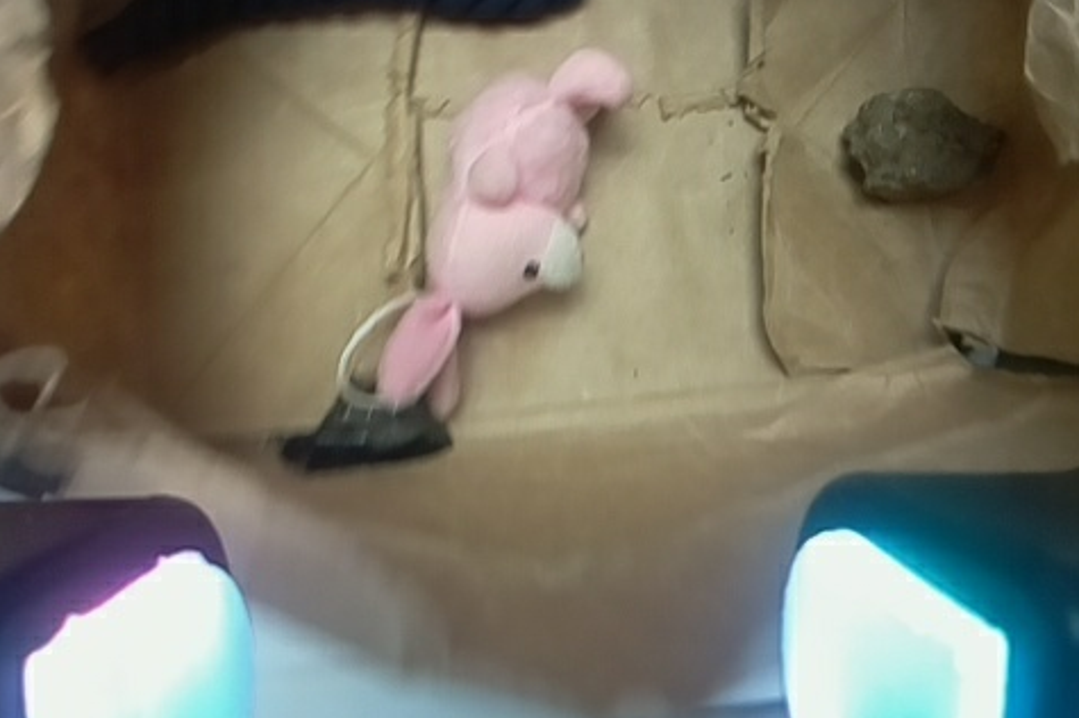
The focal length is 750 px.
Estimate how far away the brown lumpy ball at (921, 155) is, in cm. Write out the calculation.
Real size ~ 3.1 cm
Edges: (921, 89), (921, 201)
Size in the image = 201 - 89 = 112 px
Distance = focal length * real size / size in the image = 750 * 3.1 / 112 = 20.8 cm
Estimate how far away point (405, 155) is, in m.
0.219
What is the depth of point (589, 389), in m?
0.222
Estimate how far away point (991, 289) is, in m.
0.200
